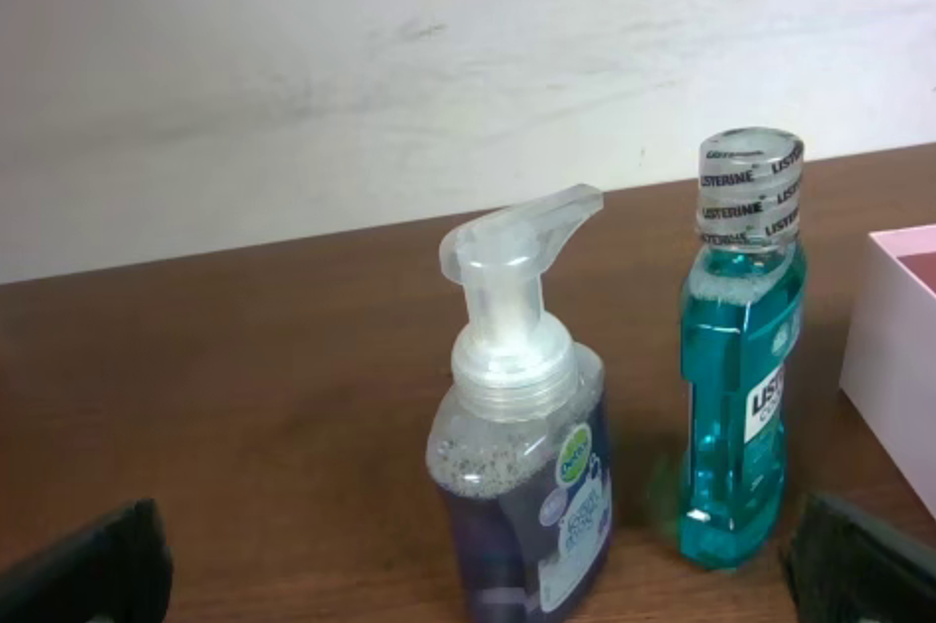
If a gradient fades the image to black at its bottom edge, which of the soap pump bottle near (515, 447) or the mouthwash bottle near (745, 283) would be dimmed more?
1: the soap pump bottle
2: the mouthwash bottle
1: the soap pump bottle
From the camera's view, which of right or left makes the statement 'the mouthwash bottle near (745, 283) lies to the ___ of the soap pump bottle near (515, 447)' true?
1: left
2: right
2: right
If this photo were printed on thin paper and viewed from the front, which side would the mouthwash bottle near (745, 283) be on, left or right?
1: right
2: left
1: right
